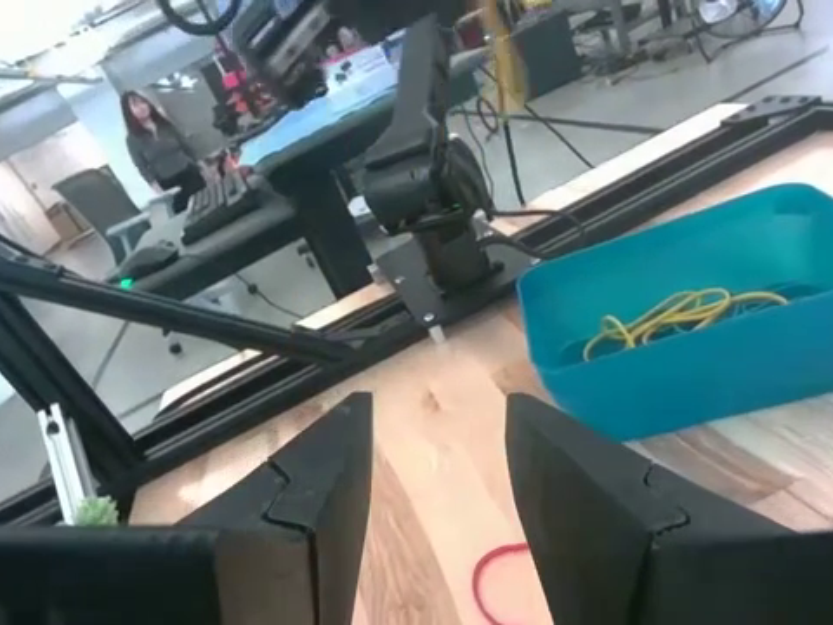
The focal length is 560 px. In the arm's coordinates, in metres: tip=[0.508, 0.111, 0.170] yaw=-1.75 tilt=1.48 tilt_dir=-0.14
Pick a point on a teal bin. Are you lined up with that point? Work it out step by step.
Teal bin: pixel (785, 242)
Where the gripper would land, going straight down: below the picture
Offset right in the picture: about 0.205 m
Offset up in the picture: about 0.256 m
Picture right, in the arm's axes = (cos(yaw), sin(yaw)) = (cos(-1.75), sin(-1.75)) = (-0.178, -0.984)
Picture up, in the arm's axes = (-sin(yaw), cos(yaw)) = (0.984, -0.178)
Move = offset right * picture right + offset up * picture up = 0.205 * (-0.178, -0.984) + 0.256 * (0.984, -0.178) = (0.215, -0.247) m
Goal = tip + move = (0.508, 0.111) + (0.215, -0.247) = (0.723, -0.136) m
Distance to move = sqrt(0.215^2 + (-0.247)^2) = 0.327 m
Lined up (within 0.02 m)? 0.327 >= 0.02, so no
